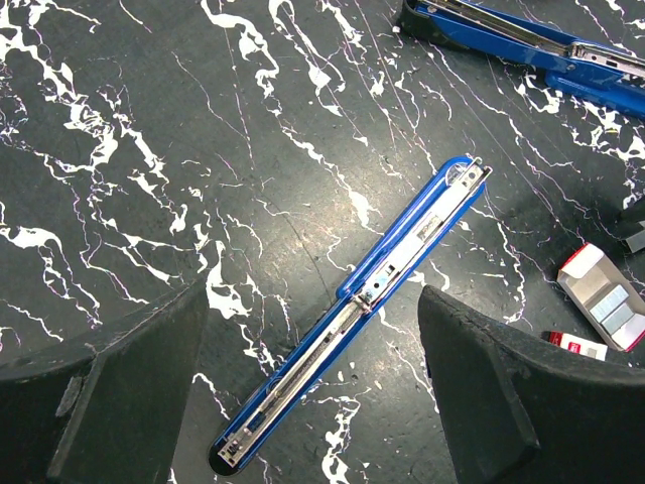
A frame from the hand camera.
how far forward along the tool axis is the blue stapler at <601, 75> relative to the finger tips
Answer in m. Format: JSON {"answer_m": 0.23}
The blue stapler at <601, 75> is to the right of the end effector, true? Format: JSON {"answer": true}
